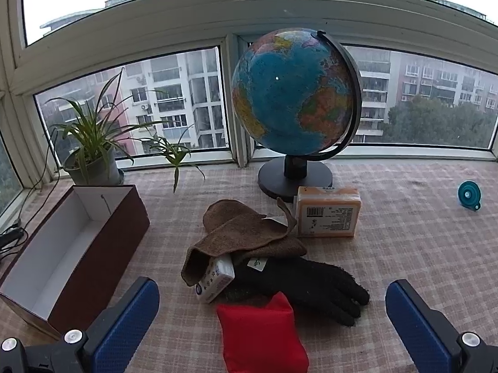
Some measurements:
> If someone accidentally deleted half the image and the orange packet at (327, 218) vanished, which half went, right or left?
Right
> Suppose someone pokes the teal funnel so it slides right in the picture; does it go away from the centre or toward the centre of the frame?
Away from the centre
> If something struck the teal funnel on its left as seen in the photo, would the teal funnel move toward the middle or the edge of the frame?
The edge
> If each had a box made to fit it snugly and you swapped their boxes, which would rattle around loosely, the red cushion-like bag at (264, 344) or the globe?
The red cushion-like bag
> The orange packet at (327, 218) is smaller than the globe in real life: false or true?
True
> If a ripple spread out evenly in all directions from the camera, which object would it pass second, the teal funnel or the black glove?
The teal funnel
